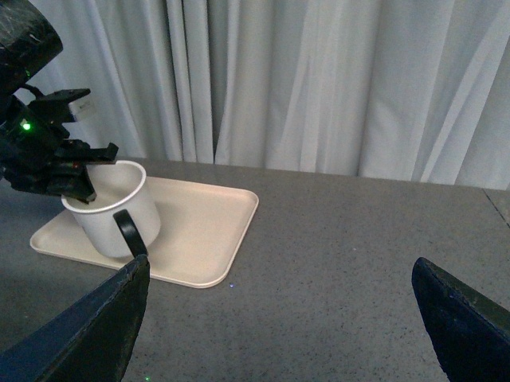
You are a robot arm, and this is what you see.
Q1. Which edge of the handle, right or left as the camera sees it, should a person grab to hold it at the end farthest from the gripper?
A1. left

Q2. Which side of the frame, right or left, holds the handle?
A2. left

